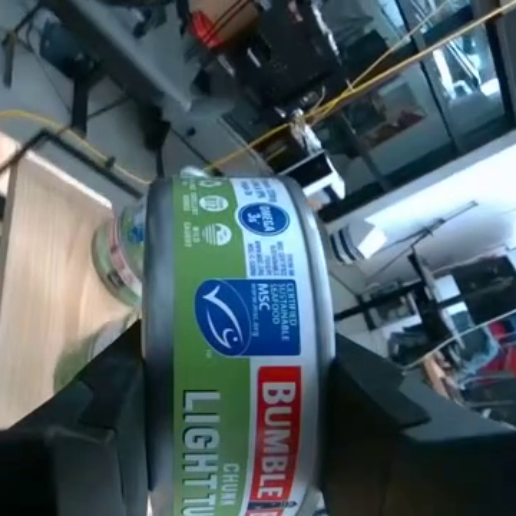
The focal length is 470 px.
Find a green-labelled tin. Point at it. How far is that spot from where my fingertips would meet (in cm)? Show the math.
Where the fingertips would meet: pixel (234, 337), depth: about 10.9 cm
Green-labelled tin: pixel (235, 291), depth: about 8.5 cm
Ahead = object depth - fingertip depth = 8.5 - 10.9 = -2.4 cm
Right of the fingertips: about -0.2 cm
Down from the fingertips: about -1.2 cm
Distance = sqrt(ahead^2 + right^2 + down^2) = sqrt((-2.4)^2 + (-0.2)^2 + (-1.2)^2) = 2.7 cm
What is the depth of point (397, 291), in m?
3.509
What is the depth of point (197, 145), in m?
3.503
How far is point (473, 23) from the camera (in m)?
3.636
